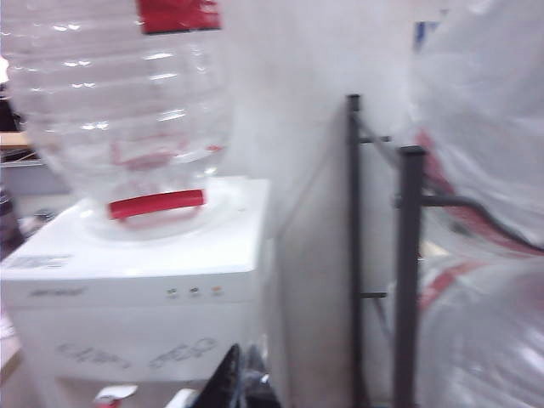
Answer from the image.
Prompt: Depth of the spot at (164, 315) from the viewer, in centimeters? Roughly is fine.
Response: 43

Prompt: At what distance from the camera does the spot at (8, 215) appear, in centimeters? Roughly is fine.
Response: 75

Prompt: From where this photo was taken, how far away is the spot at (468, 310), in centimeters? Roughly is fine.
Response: 40

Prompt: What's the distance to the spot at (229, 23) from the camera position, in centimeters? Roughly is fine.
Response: 59

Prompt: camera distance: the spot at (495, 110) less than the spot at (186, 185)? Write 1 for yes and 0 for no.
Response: 1

